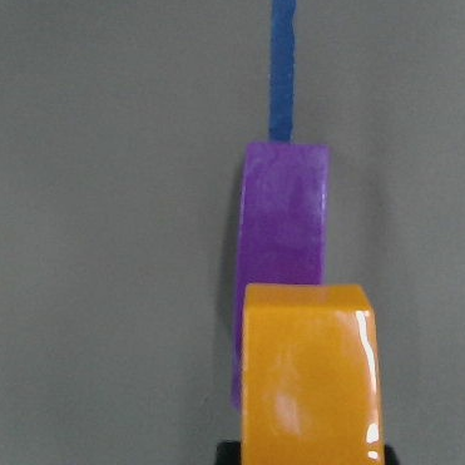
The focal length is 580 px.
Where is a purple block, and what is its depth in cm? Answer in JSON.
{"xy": [283, 198], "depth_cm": 20.8}
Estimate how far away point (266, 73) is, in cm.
23.2
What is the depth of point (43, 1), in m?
0.238
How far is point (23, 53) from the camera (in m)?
0.241
